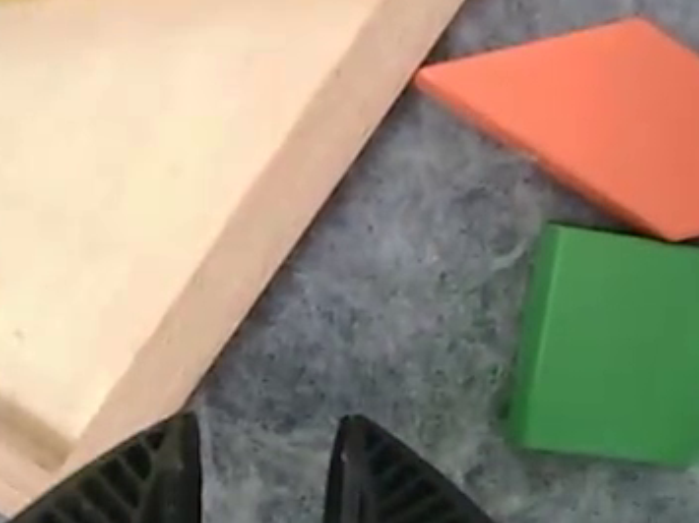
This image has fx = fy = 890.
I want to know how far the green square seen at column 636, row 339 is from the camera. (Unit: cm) 14.3 cm
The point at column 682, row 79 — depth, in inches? 5.6 in
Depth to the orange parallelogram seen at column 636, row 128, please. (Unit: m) 0.141 m
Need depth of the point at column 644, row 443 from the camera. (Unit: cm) 14.4 cm
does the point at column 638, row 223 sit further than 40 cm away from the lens no
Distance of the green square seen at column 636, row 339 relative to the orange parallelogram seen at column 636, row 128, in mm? 33 mm
